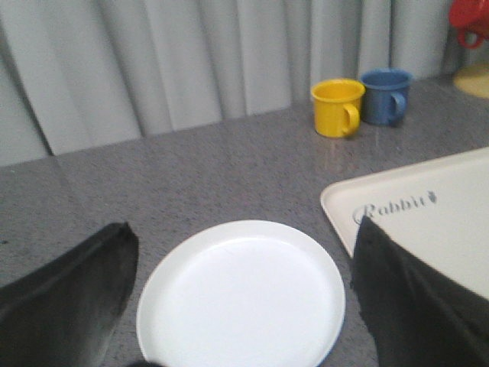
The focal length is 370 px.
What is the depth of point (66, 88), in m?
0.598
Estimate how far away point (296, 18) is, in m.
0.639
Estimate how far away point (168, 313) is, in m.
0.364
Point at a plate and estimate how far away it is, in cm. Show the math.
Position in the image: (248, 293)
Edges: (142, 293), (344, 293)
Size in pixels = 344 - 142 = 202 px
Actual size ≈ 19.0 cm
Depth = focal length * actual size / size in pixels = 370 * 19.0 / 202 = 34.8 cm
